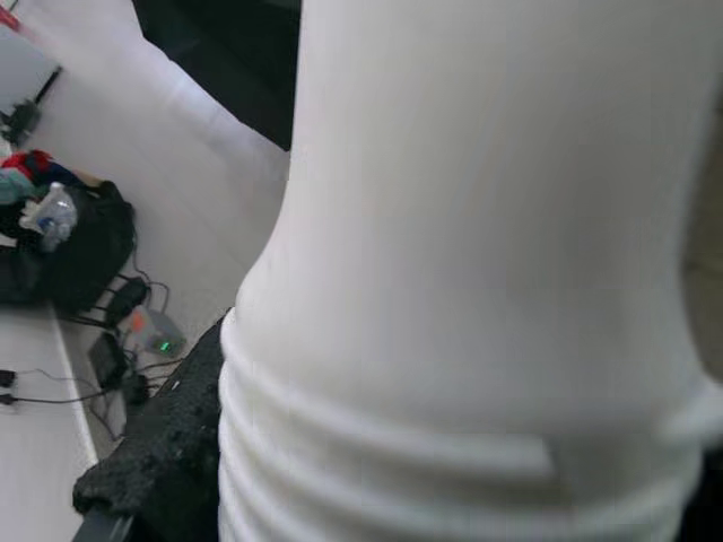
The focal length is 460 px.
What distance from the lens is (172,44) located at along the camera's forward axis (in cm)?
67.3

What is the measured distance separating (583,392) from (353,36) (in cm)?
5.2

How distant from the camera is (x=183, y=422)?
0.209 ft

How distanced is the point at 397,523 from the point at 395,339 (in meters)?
0.020

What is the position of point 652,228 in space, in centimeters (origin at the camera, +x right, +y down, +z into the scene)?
(3.5, -0.5, 5.5)

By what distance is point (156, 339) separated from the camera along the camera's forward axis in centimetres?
116.7

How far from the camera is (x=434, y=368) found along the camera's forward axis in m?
0.053

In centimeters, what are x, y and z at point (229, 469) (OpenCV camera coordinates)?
(-1.8, 2.6, 6.0)

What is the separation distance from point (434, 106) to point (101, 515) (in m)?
0.064

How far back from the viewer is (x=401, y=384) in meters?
0.052

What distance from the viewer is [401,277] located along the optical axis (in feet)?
0.182

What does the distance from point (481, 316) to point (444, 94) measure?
27mm

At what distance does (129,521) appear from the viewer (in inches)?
2.12

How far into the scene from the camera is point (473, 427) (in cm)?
5.0

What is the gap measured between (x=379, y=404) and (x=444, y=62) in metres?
0.041

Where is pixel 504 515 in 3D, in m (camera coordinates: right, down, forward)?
(0.015, 0.027, 0.051)

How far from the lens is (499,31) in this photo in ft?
0.170
